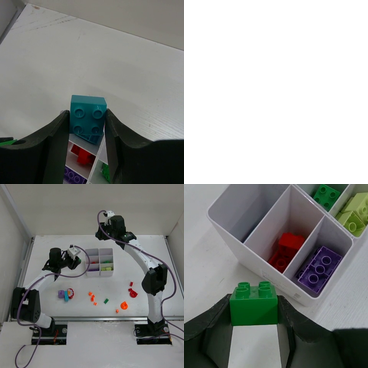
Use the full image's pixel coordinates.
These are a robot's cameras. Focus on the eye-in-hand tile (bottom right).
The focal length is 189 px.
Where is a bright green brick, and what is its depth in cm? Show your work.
Location: (254, 302)
Edge pixels: (229, 304), (277, 302)
Span in the image = sqrt((277 - 229)^2 + (304 - 302)^2) = 48 px
Physical span ≈ 3.1 cm
Depth = focal length * physical span / span in the image = 189 * 3.1 / 48 = 12.2 cm
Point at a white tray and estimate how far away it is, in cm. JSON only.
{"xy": [232, 237], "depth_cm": 20.0}
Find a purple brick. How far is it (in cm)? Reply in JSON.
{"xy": [318, 268], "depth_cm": 25.9}
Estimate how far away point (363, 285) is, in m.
0.285
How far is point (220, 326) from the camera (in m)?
0.102
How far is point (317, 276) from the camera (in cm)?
25.1
